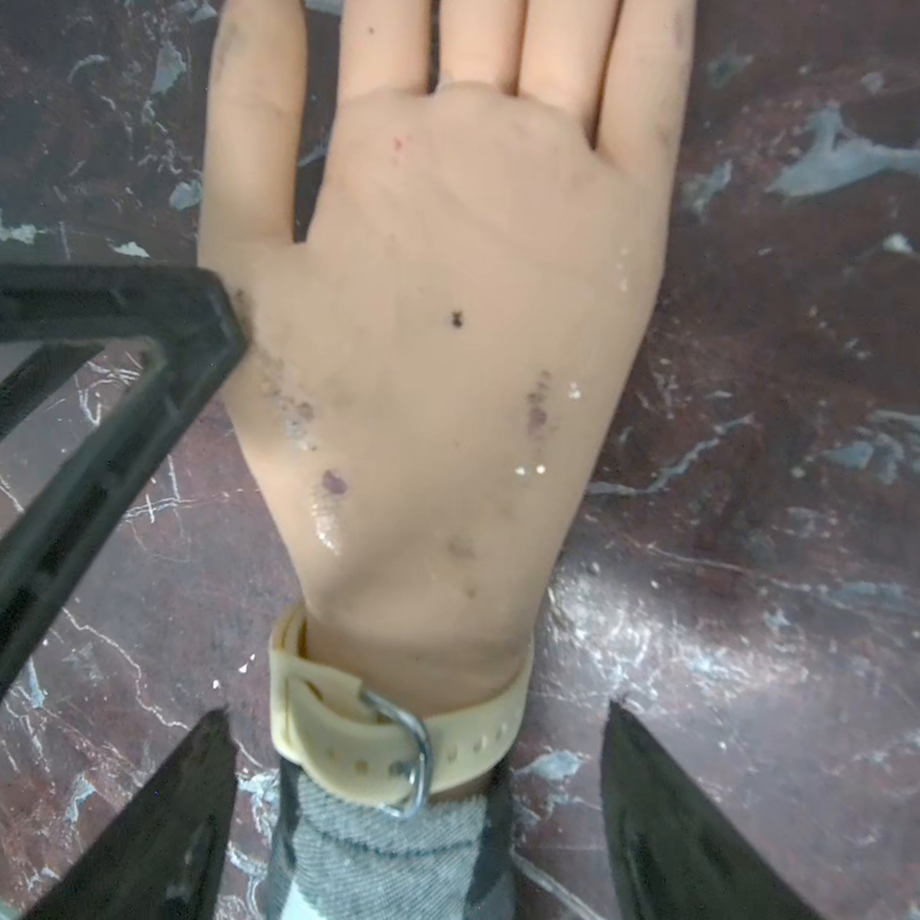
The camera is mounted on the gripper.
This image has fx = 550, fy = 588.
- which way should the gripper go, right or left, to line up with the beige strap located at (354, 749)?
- Left.
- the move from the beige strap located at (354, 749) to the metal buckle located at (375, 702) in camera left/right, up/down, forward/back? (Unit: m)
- 0.004m to the right, then 0.007m up, then 0.002m forward.
